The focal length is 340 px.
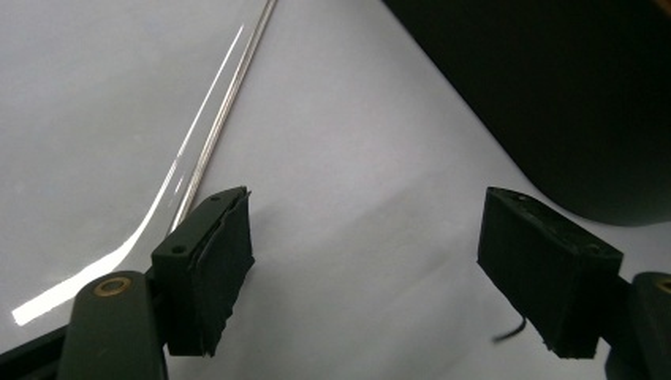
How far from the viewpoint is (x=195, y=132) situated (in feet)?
0.401

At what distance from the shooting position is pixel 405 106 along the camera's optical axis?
13.6 centimetres

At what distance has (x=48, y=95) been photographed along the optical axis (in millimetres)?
120

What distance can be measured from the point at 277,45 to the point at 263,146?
0.044m

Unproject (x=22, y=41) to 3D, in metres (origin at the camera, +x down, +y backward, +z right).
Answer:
(-0.054, -0.125, -0.114)

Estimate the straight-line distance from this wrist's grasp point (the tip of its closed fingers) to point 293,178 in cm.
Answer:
2.8

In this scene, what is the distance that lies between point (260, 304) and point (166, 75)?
90 millimetres

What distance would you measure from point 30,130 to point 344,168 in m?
0.108

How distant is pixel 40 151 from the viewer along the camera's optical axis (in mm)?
114

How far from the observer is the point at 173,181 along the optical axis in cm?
11.7

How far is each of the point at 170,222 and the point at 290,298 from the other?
4.7 cm

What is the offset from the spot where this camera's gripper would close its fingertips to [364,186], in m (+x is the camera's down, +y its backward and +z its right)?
(-0.009, -0.011, 0.001)

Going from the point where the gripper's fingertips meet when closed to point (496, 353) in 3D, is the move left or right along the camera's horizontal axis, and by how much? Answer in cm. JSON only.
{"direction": "right", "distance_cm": 4.4}

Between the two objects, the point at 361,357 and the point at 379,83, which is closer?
the point at 361,357

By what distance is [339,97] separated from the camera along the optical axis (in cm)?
13.2

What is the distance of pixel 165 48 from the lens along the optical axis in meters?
0.130

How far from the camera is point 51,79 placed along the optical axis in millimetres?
122

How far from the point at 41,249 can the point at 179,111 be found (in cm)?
6.2

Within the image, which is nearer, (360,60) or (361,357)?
(361,357)

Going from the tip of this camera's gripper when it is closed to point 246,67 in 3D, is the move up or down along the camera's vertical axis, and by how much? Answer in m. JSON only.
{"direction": "up", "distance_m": 0.055}

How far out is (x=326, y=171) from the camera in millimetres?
123

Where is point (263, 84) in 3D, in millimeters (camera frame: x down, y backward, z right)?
(-40, -130, -27)

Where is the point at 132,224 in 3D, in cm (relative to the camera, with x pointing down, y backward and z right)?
(1.1, -11.3, -6.7)

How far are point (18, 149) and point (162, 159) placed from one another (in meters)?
0.046
